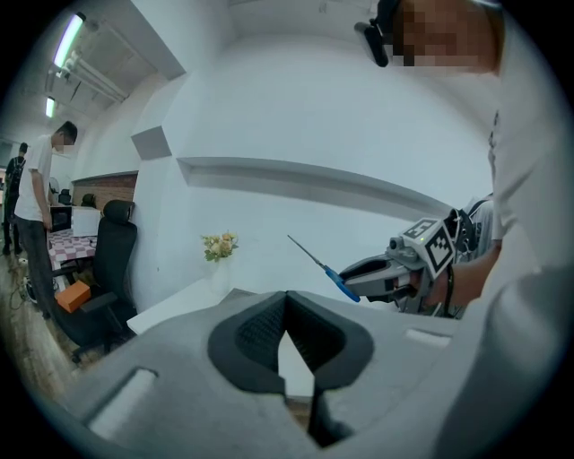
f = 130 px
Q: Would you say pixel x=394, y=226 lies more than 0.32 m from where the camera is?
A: yes
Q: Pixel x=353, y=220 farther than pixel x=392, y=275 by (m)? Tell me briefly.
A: Just about 0.564 m.
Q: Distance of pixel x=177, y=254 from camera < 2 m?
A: yes
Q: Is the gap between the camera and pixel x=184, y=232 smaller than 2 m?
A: yes
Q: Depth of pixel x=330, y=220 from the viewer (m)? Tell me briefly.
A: It's roughly 0.737 m from the lens.
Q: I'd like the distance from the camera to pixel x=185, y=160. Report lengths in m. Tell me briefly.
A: Estimated at 0.706 m.
